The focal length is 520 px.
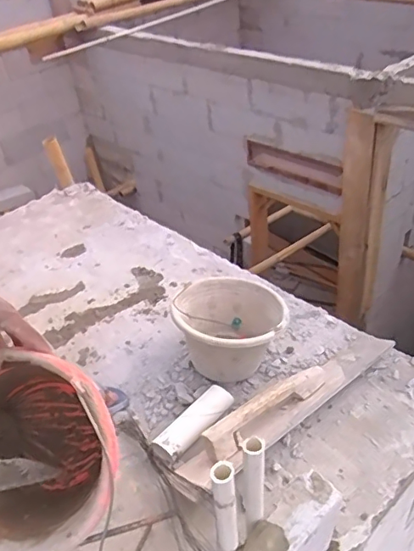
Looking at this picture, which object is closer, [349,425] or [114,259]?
[349,425]

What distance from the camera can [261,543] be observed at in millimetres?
672

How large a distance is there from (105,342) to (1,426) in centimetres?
59.7

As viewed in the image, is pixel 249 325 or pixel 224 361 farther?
pixel 249 325

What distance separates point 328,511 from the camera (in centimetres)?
71.4

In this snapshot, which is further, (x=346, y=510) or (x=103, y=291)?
(x=103, y=291)

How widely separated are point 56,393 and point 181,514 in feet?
1.030

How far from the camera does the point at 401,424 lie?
1.029m

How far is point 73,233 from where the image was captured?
175.0 cm

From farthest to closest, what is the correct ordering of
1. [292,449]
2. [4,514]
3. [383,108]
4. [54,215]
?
[383,108] > [54,215] > [292,449] > [4,514]

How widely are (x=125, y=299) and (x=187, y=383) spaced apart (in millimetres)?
373

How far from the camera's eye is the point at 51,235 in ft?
5.703

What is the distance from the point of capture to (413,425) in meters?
1.029

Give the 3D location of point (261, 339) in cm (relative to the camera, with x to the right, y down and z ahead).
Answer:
(11.1, 13.0, 103.4)

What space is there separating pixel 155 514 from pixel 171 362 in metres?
0.373

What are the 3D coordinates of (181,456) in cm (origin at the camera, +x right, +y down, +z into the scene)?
(-4.9, 35.5, 99.0)

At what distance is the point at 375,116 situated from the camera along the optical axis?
8.597 feet

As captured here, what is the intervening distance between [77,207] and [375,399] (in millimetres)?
1239

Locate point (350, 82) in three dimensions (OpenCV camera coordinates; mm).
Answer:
(725, -962, 2675)

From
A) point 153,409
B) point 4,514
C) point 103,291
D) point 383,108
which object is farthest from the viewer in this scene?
point 383,108

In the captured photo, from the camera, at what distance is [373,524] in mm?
881

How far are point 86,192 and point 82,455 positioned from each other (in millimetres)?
1333

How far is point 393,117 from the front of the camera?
8.495 feet
